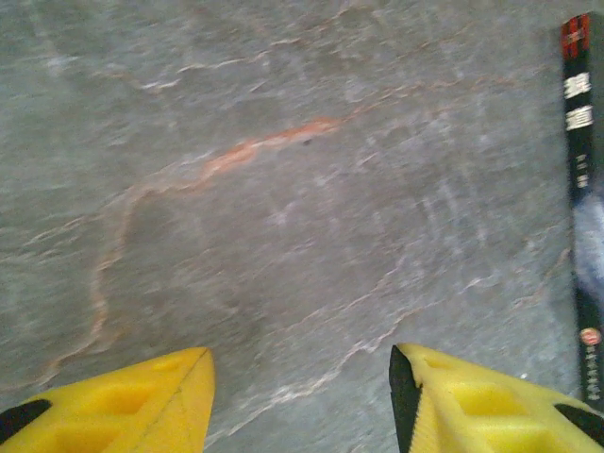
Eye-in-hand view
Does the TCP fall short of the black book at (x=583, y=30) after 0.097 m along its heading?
Yes.

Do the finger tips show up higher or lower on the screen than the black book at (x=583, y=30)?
Lower.

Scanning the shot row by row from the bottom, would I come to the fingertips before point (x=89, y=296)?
Yes.

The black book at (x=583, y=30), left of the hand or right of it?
right

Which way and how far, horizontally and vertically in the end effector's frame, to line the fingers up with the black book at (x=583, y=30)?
Right: 0.148 m and up: 0.081 m.

